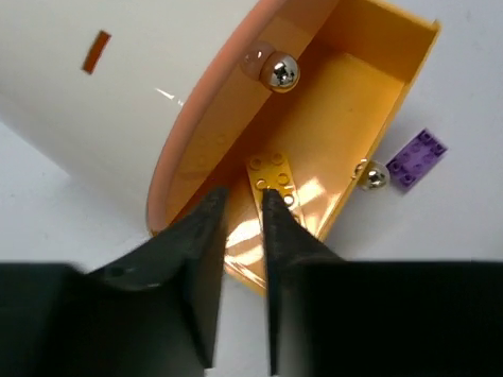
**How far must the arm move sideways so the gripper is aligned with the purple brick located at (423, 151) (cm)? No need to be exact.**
right: 17 centimetres

